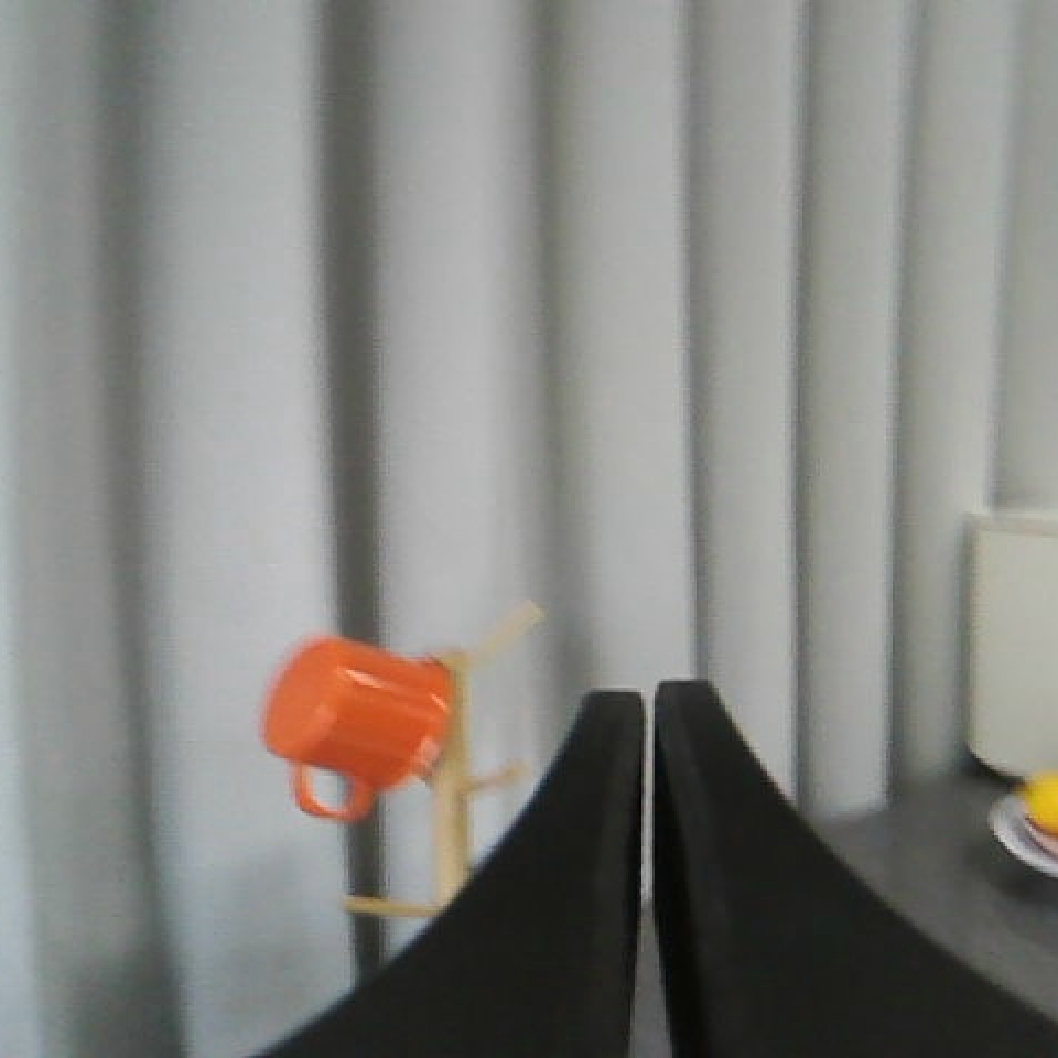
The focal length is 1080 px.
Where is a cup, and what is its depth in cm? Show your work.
Location: (355, 710)
Edge pixels: (268, 711), (437, 752)
Size in the image = √((437 - 268)² + (752 - 711)²) = 174 px
Physical size ≈ 8.6 cm
Depth = focal length · physical size / size in the image = 1080 · 8.6 / 174 = 53.4 cm
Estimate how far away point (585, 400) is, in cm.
78.6
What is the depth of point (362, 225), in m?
0.691
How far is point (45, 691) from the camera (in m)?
0.585
